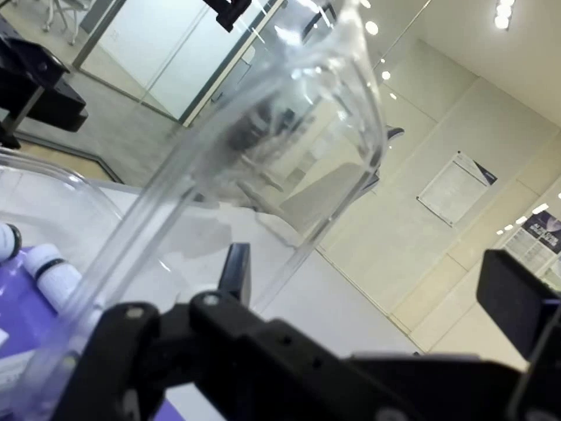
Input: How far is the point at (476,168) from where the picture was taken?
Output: approx. 411 centimeters
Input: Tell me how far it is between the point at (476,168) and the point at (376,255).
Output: approx. 127 centimeters
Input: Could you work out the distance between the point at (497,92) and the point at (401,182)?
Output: approx. 124 centimeters
